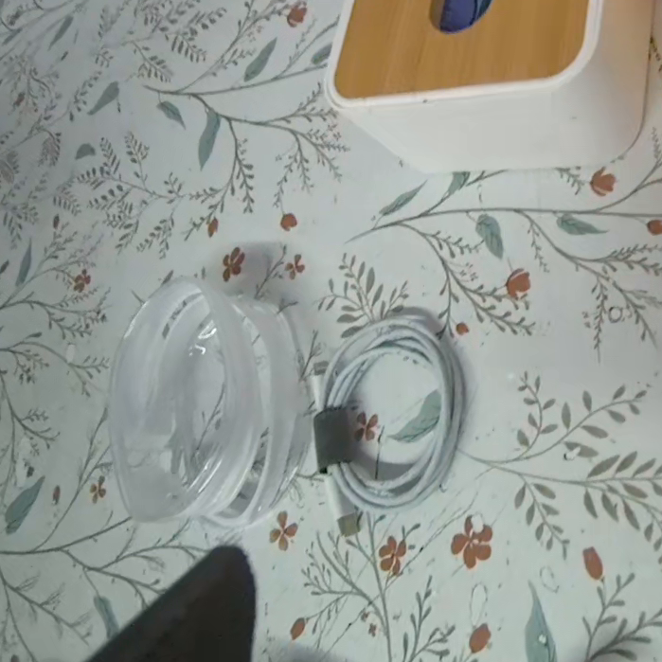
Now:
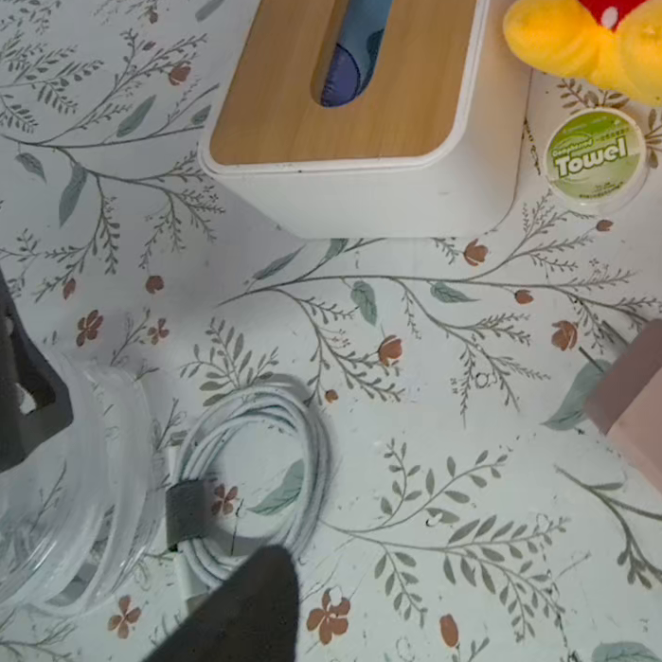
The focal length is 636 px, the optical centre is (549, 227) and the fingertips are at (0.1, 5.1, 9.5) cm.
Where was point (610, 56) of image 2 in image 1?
out of view
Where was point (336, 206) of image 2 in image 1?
[458, 138]
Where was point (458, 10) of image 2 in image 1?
out of view
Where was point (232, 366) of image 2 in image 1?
[365, 300]
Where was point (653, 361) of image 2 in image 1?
out of view
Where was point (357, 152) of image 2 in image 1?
[482, 78]
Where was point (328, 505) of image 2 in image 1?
[465, 435]
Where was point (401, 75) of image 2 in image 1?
out of view
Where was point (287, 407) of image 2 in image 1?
[420, 339]
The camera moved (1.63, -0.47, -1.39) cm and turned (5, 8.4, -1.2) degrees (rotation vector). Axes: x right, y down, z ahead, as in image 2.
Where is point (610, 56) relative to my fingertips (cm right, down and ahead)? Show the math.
Match in image 1: out of view, so can't triangulate
Depth by eye ≈ 25.8 cm
Right of the camera ≈ 2.5 cm
Down from the camera ≈ -6.5 cm
Offset = (right, down, depth) - fingertips = (2.5, -6.5, 25.8) - (0.1, 5.1, 9.5) = (2.4, -11.6, 16.3) cm
Between the fingers? no
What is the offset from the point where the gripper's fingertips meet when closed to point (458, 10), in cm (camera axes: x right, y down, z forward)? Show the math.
Match in image 1: out of view, so can't triangulate
Depth by eye ≈ 26.6 cm
Right of the camera ≈ -3.8 cm
Down from the camera ≈ -8.4 cm
Offset = (right, down, depth) - fingertips = (-3.8, -8.4, 26.6) - (0.1, 5.1, 9.5) = (-3.9, -13.5, 17.1) cm
Between the fingers? no
